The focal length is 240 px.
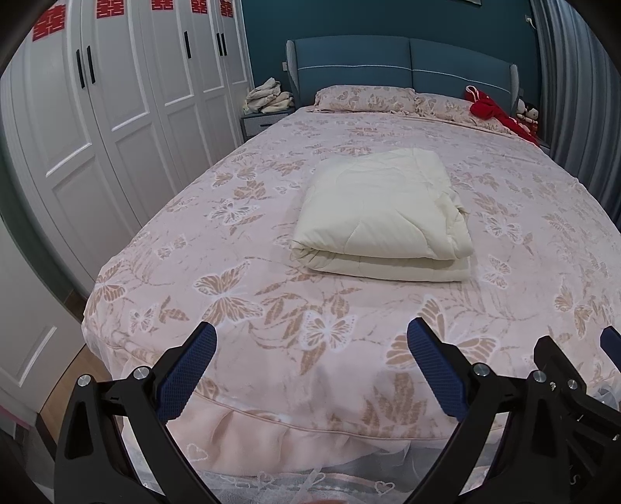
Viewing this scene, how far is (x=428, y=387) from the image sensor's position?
0.21 m

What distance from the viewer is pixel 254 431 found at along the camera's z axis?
0.19m

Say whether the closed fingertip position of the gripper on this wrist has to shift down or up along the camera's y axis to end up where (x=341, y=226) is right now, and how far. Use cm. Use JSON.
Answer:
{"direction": "up", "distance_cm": 6.6}

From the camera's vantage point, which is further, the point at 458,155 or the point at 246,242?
the point at 458,155

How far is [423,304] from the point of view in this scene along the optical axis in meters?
0.29

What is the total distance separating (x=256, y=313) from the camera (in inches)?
12.14

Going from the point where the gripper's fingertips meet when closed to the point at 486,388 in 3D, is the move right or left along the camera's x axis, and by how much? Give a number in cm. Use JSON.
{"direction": "right", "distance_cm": 5.8}

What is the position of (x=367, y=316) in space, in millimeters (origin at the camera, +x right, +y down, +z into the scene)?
(73, 83, 291)

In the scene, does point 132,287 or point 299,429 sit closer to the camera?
point 299,429

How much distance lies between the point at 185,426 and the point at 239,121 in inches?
83.98

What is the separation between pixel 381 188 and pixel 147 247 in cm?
48.5

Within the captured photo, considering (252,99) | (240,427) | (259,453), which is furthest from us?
(252,99)

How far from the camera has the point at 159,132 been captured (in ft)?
3.35

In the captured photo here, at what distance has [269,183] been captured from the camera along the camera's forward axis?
60.8cm

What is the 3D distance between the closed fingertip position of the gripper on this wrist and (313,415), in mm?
155

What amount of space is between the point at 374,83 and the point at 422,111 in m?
0.49

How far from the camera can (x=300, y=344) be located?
0.27m

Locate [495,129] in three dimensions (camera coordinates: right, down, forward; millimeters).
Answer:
(1212, -801, 1051)

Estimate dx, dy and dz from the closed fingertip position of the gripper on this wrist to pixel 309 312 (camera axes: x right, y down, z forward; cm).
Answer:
(-0.1, 4.4, 17.3)

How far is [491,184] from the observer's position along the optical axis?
1.746ft

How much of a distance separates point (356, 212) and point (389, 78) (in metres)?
1.73

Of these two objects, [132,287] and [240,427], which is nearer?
[240,427]

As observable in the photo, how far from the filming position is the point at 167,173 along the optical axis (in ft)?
3.80

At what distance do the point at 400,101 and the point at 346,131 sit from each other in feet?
2.11

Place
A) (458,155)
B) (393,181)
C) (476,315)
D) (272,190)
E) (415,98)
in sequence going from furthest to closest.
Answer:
(415,98), (458,155), (272,190), (393,181), (476,315)

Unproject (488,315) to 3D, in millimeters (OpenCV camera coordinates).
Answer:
(251, 90, 259)

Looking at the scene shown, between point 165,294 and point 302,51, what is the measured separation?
199.6 centimetres
